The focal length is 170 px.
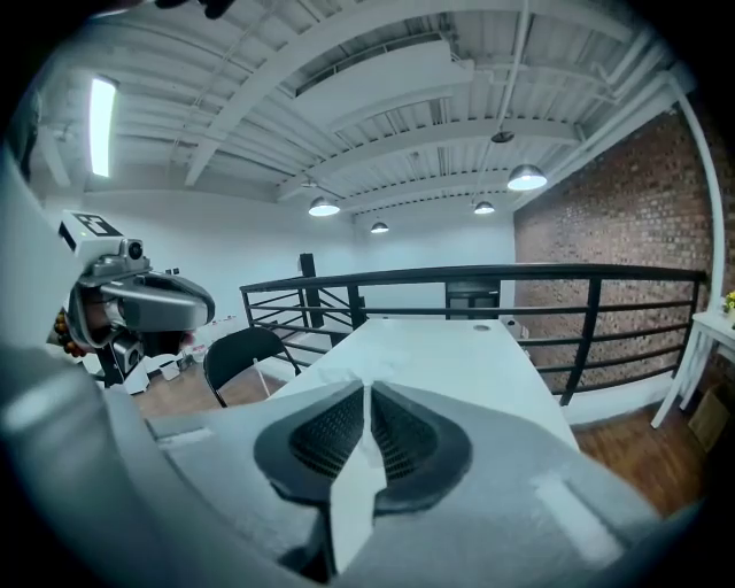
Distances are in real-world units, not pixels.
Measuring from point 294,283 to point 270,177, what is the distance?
3080 mm

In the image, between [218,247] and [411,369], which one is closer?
[411,369]

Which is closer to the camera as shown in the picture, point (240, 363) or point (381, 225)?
point (240, 363)

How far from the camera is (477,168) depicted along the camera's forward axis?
2.988 m

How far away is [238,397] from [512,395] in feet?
7.172

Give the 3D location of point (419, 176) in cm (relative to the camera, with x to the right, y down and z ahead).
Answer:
(121.0, -284.6, 354.3)

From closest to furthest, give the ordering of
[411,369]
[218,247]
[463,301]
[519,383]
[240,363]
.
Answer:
[519,383]
[411,369]
[240,363]
[218,247]
[463,301]

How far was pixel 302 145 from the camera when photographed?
6.932ft

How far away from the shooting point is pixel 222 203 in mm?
2323

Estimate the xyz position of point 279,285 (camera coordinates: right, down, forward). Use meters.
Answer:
(-0.759, -0.095, 1.387)

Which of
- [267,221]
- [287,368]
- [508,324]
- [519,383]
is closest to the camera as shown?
[519,383]

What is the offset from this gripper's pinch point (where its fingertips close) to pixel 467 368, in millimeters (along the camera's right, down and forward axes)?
(266, 134, 292)

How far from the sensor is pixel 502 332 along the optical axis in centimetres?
53.0

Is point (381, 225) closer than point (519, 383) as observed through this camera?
No

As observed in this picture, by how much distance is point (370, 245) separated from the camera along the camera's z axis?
6286 millimetres

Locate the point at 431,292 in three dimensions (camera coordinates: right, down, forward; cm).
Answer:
(213.2, -14.3, 571.2)

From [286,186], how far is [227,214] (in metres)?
1.322

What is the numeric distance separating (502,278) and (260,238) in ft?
12.776

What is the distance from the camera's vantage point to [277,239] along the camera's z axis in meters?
3.487

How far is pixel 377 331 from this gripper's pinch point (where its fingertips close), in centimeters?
62.4

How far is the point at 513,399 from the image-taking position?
0.855 ft

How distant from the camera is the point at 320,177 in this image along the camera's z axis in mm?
2731

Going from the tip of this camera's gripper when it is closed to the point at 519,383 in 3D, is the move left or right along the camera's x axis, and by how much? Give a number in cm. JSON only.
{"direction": "right", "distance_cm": 34.9}

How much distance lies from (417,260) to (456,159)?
134.92 inches

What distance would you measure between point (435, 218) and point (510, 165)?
277.1 centimetres

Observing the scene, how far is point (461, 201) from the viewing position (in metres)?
4.796

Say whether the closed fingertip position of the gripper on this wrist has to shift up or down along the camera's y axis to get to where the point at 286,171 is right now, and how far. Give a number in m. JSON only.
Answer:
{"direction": "up", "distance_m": 2.478}
